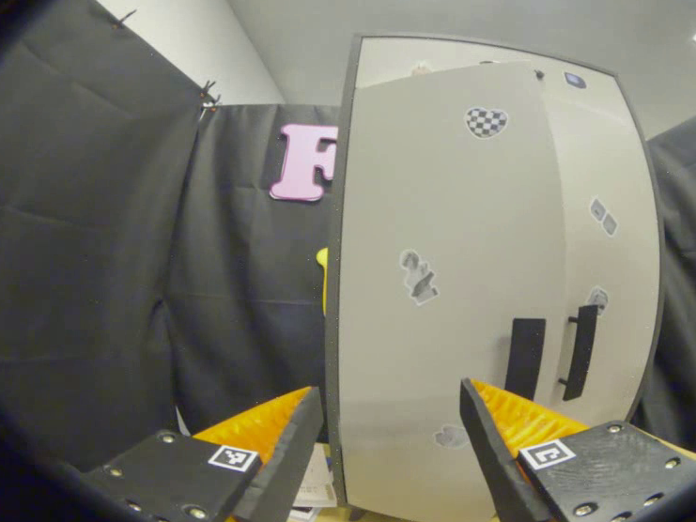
> Can you tell if the spot at (310, 59) is more than 90 cm away from the camera?
A) Yes
B) No
A)
> What depth does the camera see the spot at (447, 311) at?
A) 11.3 cm
B) 30.7 cm
C) 18.6 cm
B)
> Taking the spot at (440, 291) as the closer one, how much farther is the spot at (272, 169)?
A) 73.1 cm
B) 40.9 cm
C) 22.9 cm
A)
> How far from the camera would you say the spot at (431, 344) is?
A) 31.4 cm
B) 22.0 cm
A)
> the depth at the spot at (482, 289)?
A) 50.5 cm
B) 87.9 cm
C) 29.0 cm
C)
> How far does the spot at (327, 175) lie from the point of view of this shot?
A) 104.1 cm
B) 191.9 cm
A)
> Distance, the spot at (482, 289) to the spot at (447, 311)?
A) 1.2 cm
B) 2.3 cm
C) 4.6 cm
C)
